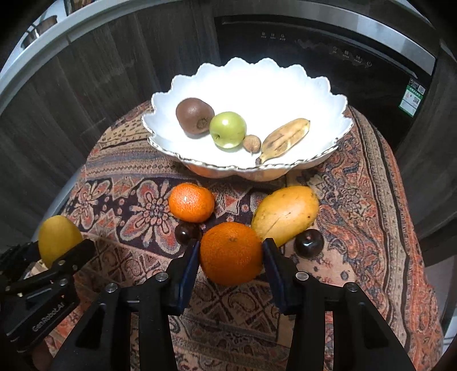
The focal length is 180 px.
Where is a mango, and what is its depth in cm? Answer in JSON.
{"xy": [286, 214], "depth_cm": 15.1}
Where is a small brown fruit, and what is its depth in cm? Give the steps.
Location: (252, 143)
Edges: (243, 139), (260, 148)
Span in pixels = √((260 − 243)² + (148 − 139)²) = 19 px
Real span ≈ 2.3 cm
Depth = focal length × real span ÷ span in pixels = 180 × 2.3 ÷ 19 = 21.8 cm
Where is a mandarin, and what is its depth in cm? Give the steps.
Location: (191, 203)
Edges: (169, 195), (213, 211)
Span in pixels = √((213 − 169)² + (211 − 195)²) = 47 px
Real span ≈ 4.6 cm
Depth = focal length × real span ÷ span in pixels = 180 × 4.6 ÷ 47 = 17.6 cm
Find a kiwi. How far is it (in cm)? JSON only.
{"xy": [194, 114], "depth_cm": 21.5}
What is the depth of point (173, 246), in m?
0.179
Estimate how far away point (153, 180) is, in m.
0.228
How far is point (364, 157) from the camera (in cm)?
20.6
